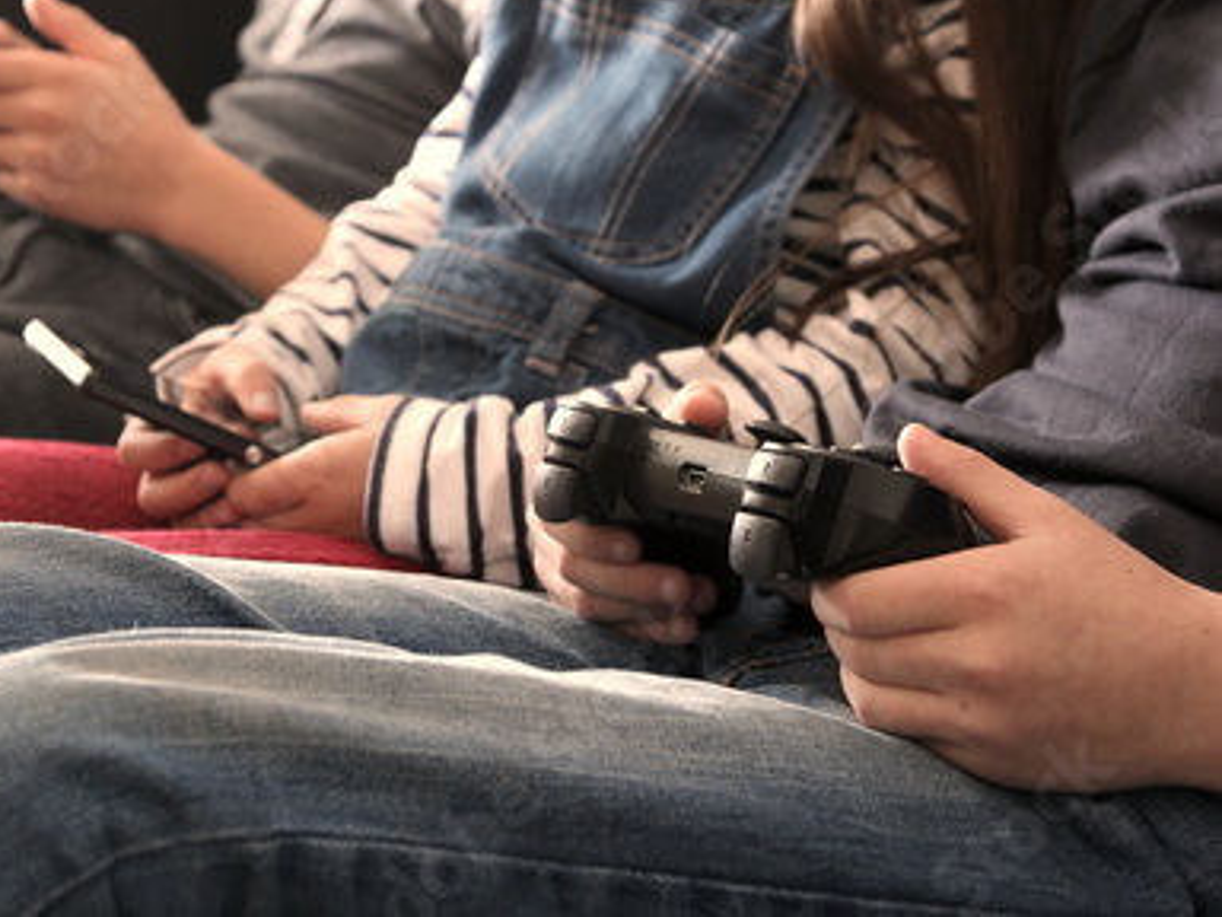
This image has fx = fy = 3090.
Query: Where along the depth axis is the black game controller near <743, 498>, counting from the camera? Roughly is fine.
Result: ~41 in
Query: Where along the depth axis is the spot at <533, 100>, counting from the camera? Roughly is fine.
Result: ~55 in
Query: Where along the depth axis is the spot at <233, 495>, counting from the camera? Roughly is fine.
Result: ~53 in
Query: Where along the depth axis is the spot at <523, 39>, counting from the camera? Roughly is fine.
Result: ~56 in
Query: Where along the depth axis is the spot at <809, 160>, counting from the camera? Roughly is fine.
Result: ~52 in
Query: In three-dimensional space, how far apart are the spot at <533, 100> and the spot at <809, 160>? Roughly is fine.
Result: ~6 in
